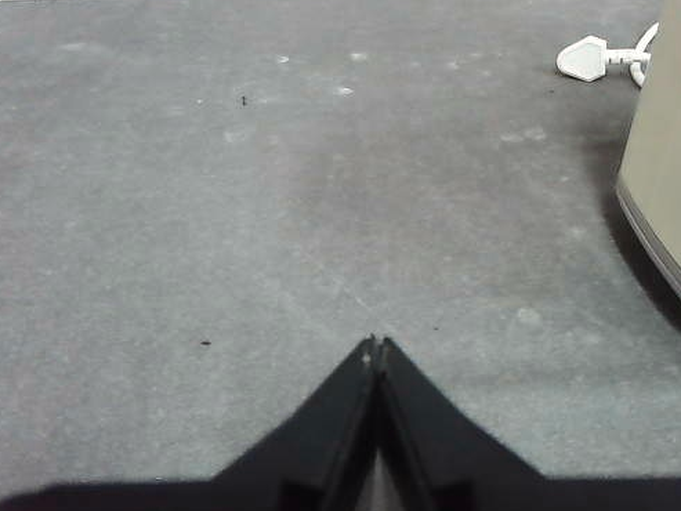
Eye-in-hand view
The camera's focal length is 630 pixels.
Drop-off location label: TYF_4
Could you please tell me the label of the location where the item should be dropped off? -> TYF_4
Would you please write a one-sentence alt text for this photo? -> A dark gripper points over a mostly bare, speckled grey surface, with a white plug-like item and part of a beige, curved object on the right.
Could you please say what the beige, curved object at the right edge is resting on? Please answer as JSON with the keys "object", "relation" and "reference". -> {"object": "beige curved object", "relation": "on", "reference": "grey surface"}
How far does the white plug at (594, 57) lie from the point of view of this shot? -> 477 mm
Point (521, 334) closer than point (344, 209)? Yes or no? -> Yes
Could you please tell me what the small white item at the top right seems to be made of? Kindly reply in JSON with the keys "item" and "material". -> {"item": "small white item", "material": "plastic"}
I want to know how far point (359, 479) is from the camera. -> 105 mm
